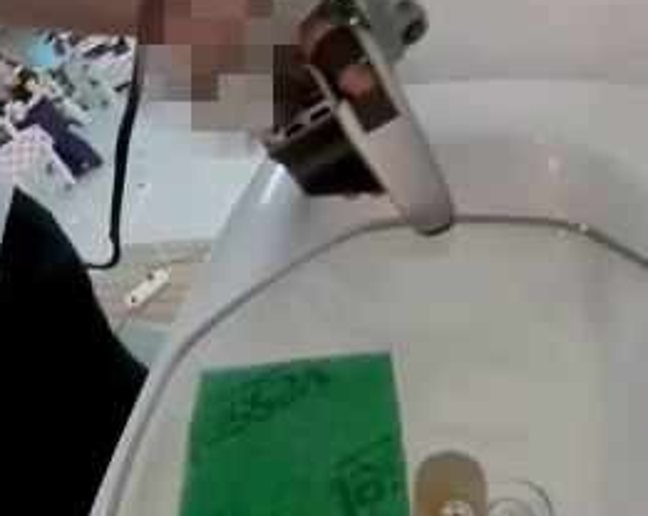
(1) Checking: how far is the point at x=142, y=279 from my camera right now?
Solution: Maybe 163.9 cm.
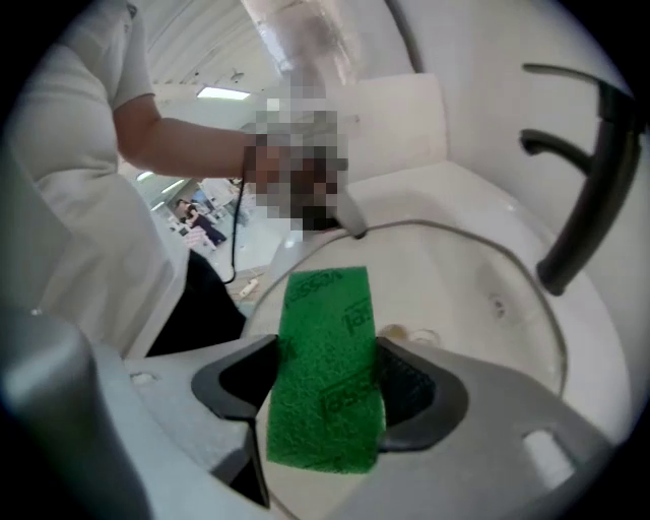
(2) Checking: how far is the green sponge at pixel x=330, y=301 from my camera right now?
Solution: Maybe 9.8 cm.
